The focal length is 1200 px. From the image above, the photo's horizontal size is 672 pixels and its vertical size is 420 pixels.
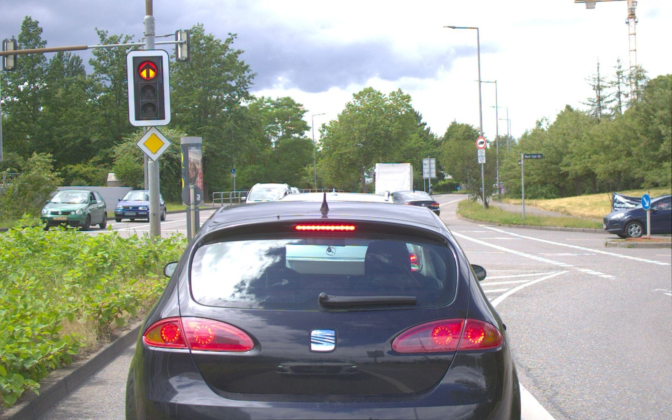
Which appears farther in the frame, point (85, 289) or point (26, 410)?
point (85, 289)

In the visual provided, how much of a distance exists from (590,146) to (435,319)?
76.0 meters

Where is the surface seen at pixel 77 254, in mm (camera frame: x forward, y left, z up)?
(15097, 3224, -612)

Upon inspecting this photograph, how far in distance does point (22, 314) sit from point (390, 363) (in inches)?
192

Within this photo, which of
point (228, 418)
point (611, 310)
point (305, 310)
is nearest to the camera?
point (228, 418)

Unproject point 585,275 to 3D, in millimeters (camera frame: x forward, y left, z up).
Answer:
(21035, -4413, -1216)

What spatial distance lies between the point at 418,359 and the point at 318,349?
41 centimetres

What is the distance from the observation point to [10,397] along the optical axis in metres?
6.93

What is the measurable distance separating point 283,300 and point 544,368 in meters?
5.56

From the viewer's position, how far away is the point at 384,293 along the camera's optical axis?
543 centimetres

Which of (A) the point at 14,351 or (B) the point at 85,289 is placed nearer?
(A) the point at 14,351

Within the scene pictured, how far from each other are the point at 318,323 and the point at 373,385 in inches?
13.7

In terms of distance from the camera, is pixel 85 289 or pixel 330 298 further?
pixel 85 289

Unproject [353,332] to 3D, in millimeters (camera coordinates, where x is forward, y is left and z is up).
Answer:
(4875, -80, -511)

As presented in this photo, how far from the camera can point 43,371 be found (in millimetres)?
7795

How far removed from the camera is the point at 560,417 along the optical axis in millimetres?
8148

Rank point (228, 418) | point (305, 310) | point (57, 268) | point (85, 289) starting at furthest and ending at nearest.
point (57, 268), point (85, 289), point (305, 310), point (228, 418)

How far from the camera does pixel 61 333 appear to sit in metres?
9.18

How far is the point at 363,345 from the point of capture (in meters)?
4.79

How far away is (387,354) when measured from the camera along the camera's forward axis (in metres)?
4.75

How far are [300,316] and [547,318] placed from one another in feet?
33.0

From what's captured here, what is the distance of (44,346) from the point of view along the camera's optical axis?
9400 mm

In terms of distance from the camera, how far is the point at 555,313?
15024mm
